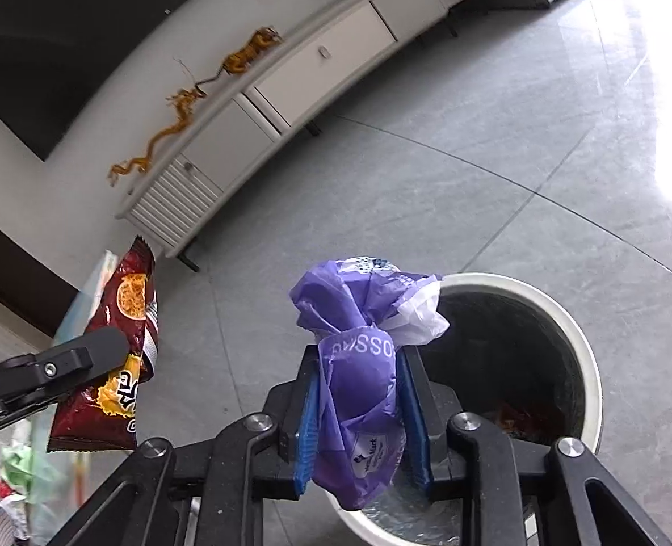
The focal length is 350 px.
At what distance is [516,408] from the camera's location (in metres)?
0.364

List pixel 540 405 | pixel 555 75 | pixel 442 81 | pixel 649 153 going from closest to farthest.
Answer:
pixel 540 405, pixel 649 153, pixel 555 75, pixel 442 81

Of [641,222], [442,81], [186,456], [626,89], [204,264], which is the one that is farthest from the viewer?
[204,264]

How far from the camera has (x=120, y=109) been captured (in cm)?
111.4

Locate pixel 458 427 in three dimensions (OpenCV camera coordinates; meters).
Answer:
(0.029, 0.038, 0.076)

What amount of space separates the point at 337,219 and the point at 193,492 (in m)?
0.910

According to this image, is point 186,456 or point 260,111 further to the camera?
point 260,111

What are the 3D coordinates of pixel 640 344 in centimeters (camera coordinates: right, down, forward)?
(43.8, 10.6, 35.5)

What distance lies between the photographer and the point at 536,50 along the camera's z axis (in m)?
0.861

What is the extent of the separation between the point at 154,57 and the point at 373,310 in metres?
1.496

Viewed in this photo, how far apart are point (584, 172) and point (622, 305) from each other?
0.306 m

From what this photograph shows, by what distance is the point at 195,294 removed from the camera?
123.2 centimetres

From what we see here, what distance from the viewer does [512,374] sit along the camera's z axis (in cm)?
36.8

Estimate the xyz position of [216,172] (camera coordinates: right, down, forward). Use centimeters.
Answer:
(-43.7, -36.2, 118.3)

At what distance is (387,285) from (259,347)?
77.7cm

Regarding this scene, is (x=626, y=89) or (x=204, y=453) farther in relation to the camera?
(x=626, y=89)

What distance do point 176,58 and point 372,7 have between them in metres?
0.799

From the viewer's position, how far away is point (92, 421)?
0.376 ft

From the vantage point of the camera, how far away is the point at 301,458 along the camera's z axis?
7.6 cm

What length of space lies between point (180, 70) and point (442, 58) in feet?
3.491

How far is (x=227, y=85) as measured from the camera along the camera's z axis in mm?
1125

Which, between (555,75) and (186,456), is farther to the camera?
(555,75)

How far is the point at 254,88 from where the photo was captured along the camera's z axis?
1.083 meters
